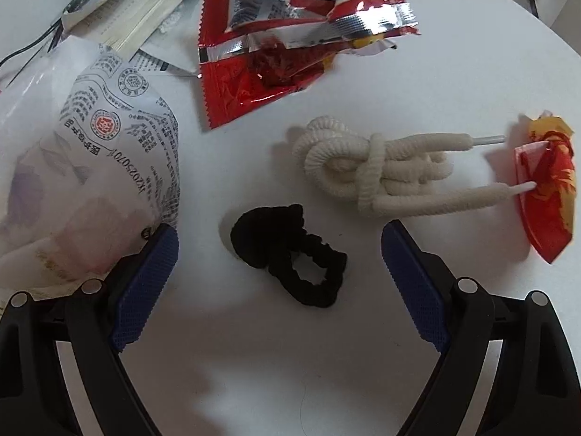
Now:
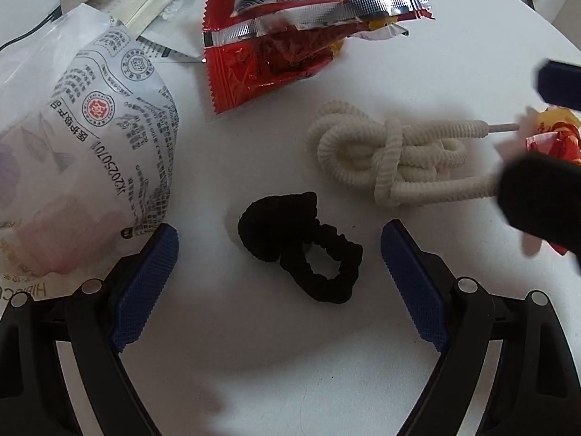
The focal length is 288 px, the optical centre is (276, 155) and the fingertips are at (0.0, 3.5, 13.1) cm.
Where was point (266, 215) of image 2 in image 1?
[256, 225]
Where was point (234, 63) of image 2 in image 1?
[228, 78]
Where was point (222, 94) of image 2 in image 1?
[216, 109]
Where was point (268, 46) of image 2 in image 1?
[260, 60]
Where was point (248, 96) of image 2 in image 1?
[241, 111]
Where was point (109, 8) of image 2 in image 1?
[108, 23]
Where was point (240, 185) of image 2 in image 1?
[235, 193]
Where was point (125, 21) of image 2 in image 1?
[122, 37]
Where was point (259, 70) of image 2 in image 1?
[252, 85]
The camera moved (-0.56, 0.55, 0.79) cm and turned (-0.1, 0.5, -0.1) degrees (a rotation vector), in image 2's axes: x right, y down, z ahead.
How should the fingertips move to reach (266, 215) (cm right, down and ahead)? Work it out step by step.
In image 1: (256, 225)
Lens distortion: small
With the camera's turn undone = (256, 225) rotated by (0.1, -0.5, 0.1) degrees = (253, 224)
Disparity in x = 253 − 266 = -13 px
Pixels from centre = 253 − 276 = -23 px
Depth = (focal length × move right − pixels from centre × move ahead) ÷ disparity = (288 × (-0.56) − (-23) × 0.79) ÷ (-13) = (-161.28 − (-18.17)) ÷ (-13) = -143.11 ÷ (-13) = 11.0 cm
Right of the camera = (x − centre x) × depth ÷ focal length = (266 − 276) × 11.0 ÷ 288 = -0.4 cm
Down from the camera = (y − centre y) × depth ÷ focal length = (215 − 155) × 11.0 ÷ 288 = 2.3 cm
From the fingertips = (right, down, depth) − fingertips = (-0.4, 2.3, 11.0) − (0.0, 3.5, 13.1) = (-0.4, -1.2, -2.1) cm
Between the fingers? maybe
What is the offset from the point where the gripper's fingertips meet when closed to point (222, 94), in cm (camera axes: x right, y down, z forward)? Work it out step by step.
In image 1: (216, 109)
Lens distortion: small
With the camera's turn undone = (216, 109) rotated by (0.1, -0.5, 0.1) degrees = (213, 108)
Disparity in y = 108 − 94 = 14 px
Pixels from centre = 108 − 155 = -47 px
Depth = (focal length × move down − pixels from centre × move ahead) ÷ disparity = (288 × 0.55 − (-47) × 0.79) ÷ 14 = (158.4 − (-37.13)) ÷ 14 = 195.53 ÷ 14 = 14.0 cm
Right of the camera = (x − centre x) × depth ÷ focal length = (222 − 276) × 14.0 ÷ 288 = -2.6 cm
Down from the camera = (y − centre y) × depth ÷ focal length = (94 − 155) × 14.0 ÷ 288 = -3.0 cm
From the fingertips = (right, down, depth) − fingertips = (-2.6, -3.0, 14.0) − (0.0, 3.5, 13.1) = (-2.6, -6.5, 0.9) cm
Between the fingers? no
